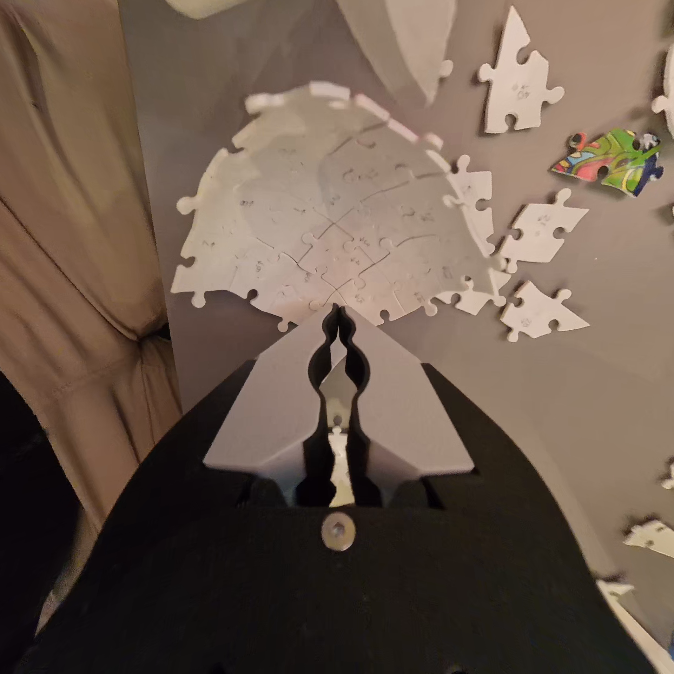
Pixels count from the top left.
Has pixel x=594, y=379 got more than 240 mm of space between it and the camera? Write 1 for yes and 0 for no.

0

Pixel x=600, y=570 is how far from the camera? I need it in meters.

0.206 m.

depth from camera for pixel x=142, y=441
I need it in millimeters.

244 mm.

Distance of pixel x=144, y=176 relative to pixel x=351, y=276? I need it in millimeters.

153 mm.

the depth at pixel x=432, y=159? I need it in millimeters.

88 mm.

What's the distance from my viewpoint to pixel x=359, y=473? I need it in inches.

7.2 in.

